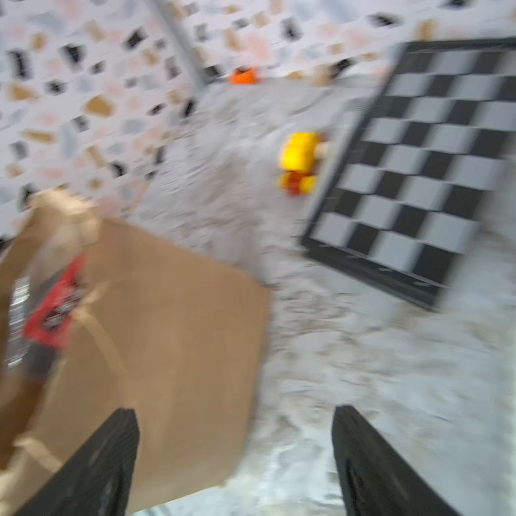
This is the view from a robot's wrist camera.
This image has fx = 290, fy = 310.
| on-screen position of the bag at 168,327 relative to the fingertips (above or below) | above |
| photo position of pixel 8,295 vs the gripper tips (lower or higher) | higher |
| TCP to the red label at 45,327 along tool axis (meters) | 0.17 |
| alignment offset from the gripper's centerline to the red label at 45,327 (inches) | 8 to the left, then 4 down |
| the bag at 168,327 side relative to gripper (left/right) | left |
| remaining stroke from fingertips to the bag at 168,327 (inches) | 6 |
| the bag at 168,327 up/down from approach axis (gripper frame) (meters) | 0.09 down |
